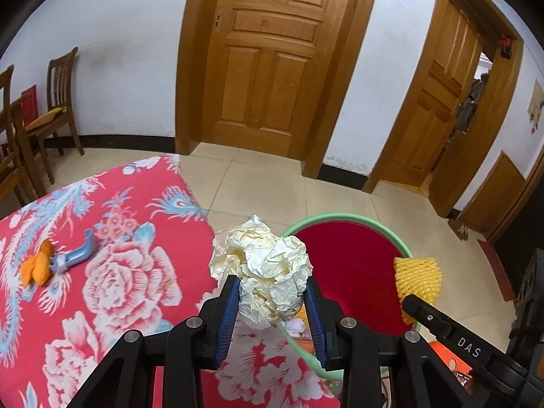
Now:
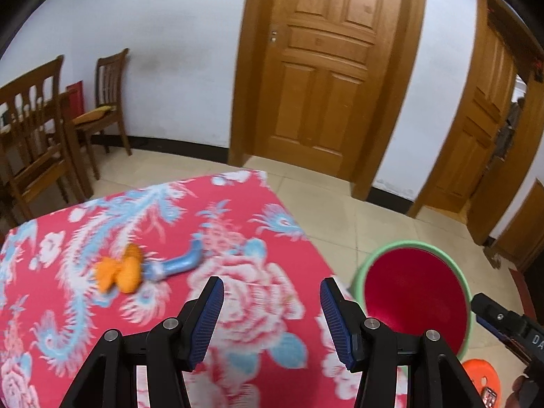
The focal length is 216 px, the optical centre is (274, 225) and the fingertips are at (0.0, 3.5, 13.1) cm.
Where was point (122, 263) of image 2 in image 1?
[36, 259]
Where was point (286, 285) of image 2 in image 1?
[167, 270]
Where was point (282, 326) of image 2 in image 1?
[158, 312]
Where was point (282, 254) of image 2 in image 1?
[170, 236]
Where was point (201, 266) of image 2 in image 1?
[96, 254]
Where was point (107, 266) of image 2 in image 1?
[28, 263]
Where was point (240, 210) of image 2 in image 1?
[140, 196]
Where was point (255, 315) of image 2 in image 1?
[134, 301]
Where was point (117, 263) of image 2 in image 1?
[34, 260]
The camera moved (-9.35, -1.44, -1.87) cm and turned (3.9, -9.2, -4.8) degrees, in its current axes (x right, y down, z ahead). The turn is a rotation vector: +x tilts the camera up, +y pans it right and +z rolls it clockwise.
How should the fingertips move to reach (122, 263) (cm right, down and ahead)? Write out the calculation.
In image 1: (36, 259)
Lens distortion: too large to triangulate
Estimated depth ~ 18.7 cm
Right of the camera ~ -16.3 cm
Down from the camera ~ 4.0 cm
Offset = (right, down, depth) - fingertips = (-16.3, 4.0, 18.7) - (0.0, 3.5, 13.1) = (-16.3, 0.5, 5.6) cm
Would the fingertips close on that exact spot? no
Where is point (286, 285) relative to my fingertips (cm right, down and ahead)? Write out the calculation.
In image 1: (167, 270)
Lens distortion: too large to triangulate
Estimated depth ~ 22.9 cm
Right of the camera = (x - centre x) * depth / focal length = (286 - 274) * 22.9 / 216 = 1.3 cm
Down from the camera = (y - centre y) * depth / focal length = (285 - 225) * 22.9 / 216 = 6.4 cm
Offset = (right, down, depth) - fingertips = (1.3, 6.4, 22.9) - (0.0, 3.5, 13.1) = (1.3, 2.9, 9.8) cm
Would the fingertips close on that exact spot? no
